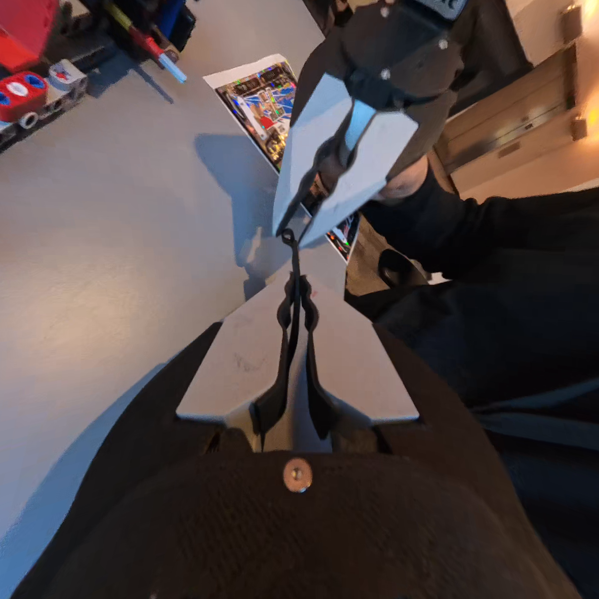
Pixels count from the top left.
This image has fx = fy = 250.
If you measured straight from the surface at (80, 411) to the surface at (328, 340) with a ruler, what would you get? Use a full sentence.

As the crow flies, the surface at (80, 411) to the surface at (328, 340) is 10.2 cm.

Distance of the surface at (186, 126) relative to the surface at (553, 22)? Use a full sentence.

distance from the surface at (553, 22) to the surface at (186, 126) is roughly 637.2 cm

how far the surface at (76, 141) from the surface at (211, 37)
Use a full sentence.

Going straight from the surface at (76, 141) to the surface at (211, 37) covers 17.4 cm.

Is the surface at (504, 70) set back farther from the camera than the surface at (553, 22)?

No.

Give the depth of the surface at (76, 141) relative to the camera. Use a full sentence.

The camera is separated from the surface at (76, 141) by 12.2 cm.

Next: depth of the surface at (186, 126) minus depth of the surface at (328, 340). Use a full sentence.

The surface at (186, 126) is more remote from the camera than the surface at (328, 340) by 8.3 cm.

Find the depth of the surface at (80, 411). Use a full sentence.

The camera is separated from the surface at (80, 411) by 9.9 cm.

